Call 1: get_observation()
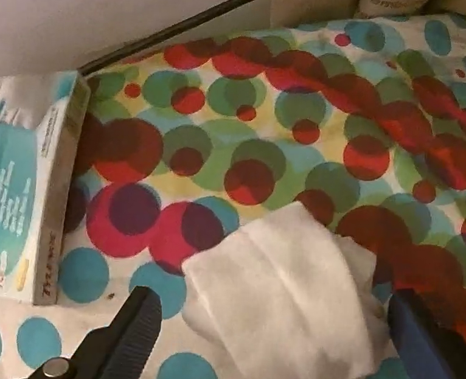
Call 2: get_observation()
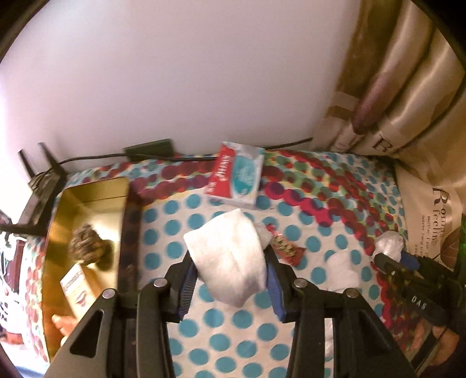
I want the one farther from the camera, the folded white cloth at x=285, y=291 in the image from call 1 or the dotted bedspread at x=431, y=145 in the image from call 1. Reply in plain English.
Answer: The dotted bedspread is more distant.
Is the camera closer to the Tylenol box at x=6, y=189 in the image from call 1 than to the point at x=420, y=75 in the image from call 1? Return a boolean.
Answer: true
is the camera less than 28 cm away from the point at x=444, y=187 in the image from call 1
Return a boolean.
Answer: true
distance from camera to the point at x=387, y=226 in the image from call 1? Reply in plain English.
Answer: Looks like 14.9 cm.
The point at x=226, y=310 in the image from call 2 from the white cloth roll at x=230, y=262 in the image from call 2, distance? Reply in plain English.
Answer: Around 12.1 cm.
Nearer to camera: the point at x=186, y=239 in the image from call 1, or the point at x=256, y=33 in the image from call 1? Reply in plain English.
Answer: The point at x=186, y=239 in the image from call 1 is nearer the lens.
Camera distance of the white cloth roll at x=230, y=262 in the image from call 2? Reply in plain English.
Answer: 10.2 cm.
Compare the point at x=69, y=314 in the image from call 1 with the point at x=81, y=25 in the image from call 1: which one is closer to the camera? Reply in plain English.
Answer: The point at x=69, y=314 in the image from call 1 is the nearer one.
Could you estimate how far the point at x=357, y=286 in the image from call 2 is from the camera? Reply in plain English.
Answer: I'd say 15.4 cm.
